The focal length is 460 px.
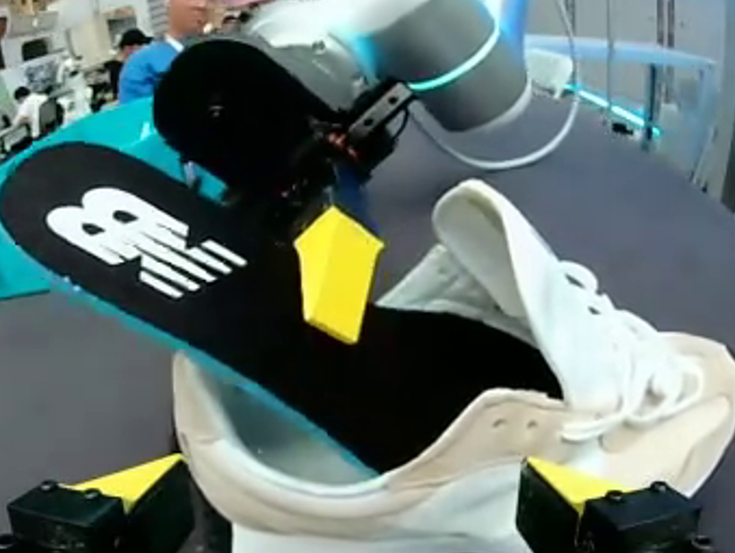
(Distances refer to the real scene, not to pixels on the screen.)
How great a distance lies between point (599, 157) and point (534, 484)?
0.624m

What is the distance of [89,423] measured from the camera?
275mm

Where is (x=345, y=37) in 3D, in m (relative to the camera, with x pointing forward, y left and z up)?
(0.281, 0.014, 0.161)

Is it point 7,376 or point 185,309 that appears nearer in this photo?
point 185,309

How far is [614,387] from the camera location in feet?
0.486

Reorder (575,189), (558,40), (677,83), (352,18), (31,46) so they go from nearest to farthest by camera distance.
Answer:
(352,18), (575,189), (558,40), (677,83), (31,46)

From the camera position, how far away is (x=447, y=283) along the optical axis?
0.189 metres

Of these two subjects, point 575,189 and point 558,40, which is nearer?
point 575,189

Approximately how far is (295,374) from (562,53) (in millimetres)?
2248

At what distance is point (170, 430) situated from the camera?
0.269m

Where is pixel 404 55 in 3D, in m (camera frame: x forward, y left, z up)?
(0.287, -0.026, 0.151)

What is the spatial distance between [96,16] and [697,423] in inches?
314.62

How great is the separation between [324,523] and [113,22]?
777.4 cm

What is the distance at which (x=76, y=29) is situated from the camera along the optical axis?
543.4 centimetres

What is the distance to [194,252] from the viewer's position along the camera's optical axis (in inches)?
4.55

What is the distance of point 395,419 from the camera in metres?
0.146

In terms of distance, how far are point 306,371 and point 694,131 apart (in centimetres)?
297.8

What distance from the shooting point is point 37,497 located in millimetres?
62

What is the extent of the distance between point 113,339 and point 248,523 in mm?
265

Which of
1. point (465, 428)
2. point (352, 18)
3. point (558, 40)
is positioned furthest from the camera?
point (558, 40)

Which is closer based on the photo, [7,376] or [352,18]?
[352,18]

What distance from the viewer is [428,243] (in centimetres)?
43.3

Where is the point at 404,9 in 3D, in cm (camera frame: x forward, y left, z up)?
(26.5, -2.5, 17.5)
